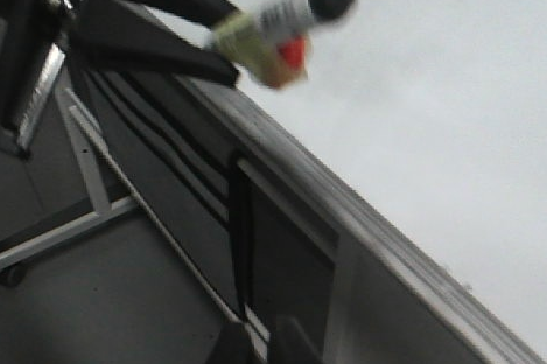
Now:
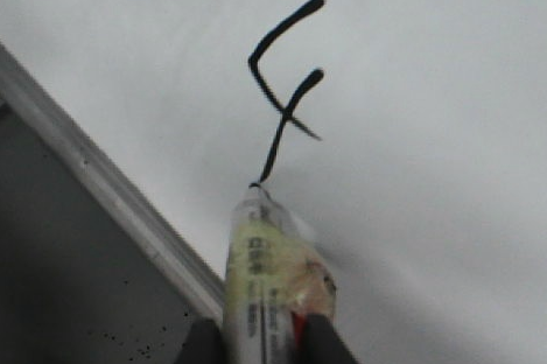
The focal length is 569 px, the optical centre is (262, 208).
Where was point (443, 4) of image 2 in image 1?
[515, 2]
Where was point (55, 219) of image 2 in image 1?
[96, 344]
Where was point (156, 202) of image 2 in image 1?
[309, 144]
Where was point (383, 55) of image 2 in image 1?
[479, 31]
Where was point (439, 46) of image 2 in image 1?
[513, 22]
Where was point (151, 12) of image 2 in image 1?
[328, 29]
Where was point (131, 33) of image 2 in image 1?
[312, 42]
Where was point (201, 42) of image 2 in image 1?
[361, 41]
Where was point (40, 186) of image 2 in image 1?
[89, 311]
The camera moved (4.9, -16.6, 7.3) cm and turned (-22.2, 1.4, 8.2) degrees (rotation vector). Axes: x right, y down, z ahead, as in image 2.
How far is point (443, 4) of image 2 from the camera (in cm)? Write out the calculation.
In image 1: (515, 2)
Lens distortion: small
Corrected for the turn = (515, 2) rotated by (22.2, -1.4, -8.2) degrees = (508, -349)
Parallax in y = -349 - 4 = -353 px
Pixels from centre = -349 - 208 = -557 px
Depth = (focal length · move down - pixels from centre · move ahead) / parallax = (569 · (-16.6) - (-557) · 7.3) / (-353) = (-9445.4 - (-4066.1)) / (-353) = -5379.3 / (-353) = 15.2 cm
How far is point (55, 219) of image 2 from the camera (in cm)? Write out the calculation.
In image 1: (96, 344)
Lens distortion: small
Corrected for the turn = (96, 344) rotated by (22.2, -1.4, -8.2) degrees = (90, 144)
Parallax in y = 144 - 219 = -75 px
Pixels from centre = 144 - 208 = -64 px
Depth = (focal length · move down - pixels from centre · move ahead) / parallax = (569 · (-16.6) - (-64) · 7.3) / (-75) = (-9445.4 - (-467.2)) / (-75) = -8978.2 / (-75) = 119.7 cm
